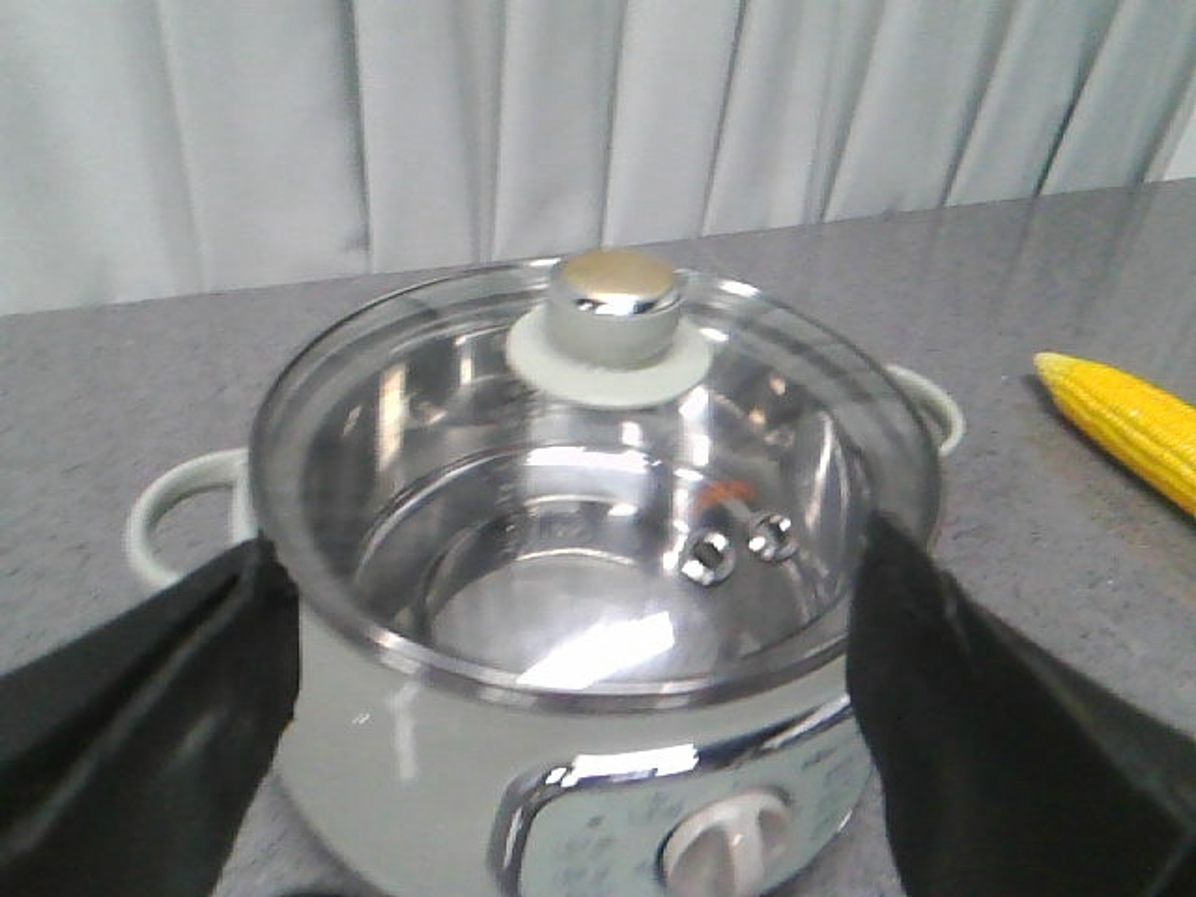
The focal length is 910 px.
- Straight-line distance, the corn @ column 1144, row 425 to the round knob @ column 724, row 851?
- About 404 millimetres, straight-line.
